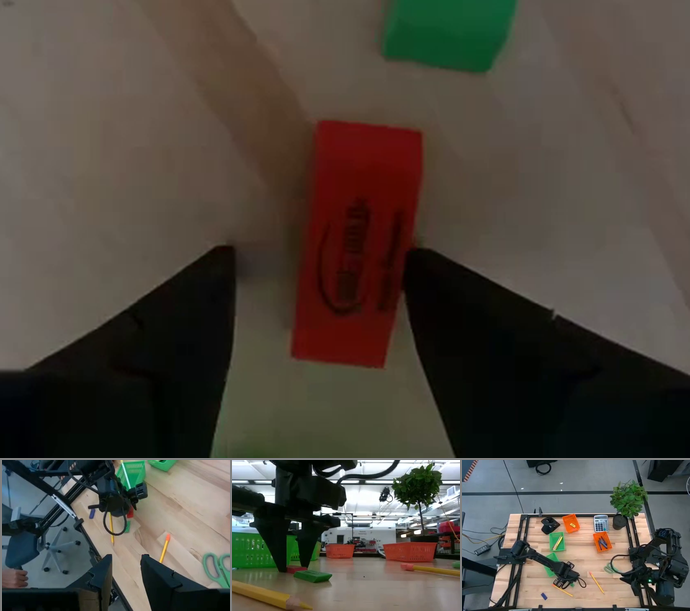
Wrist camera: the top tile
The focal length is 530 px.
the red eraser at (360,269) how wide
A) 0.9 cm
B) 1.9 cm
B
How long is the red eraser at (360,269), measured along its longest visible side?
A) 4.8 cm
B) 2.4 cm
A
